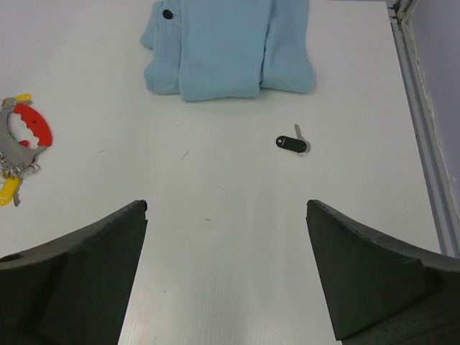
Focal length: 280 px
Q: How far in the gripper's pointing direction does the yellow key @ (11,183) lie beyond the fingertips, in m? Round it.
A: 0.18 m.
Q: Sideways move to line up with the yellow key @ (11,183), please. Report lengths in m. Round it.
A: Left 0.33 m.
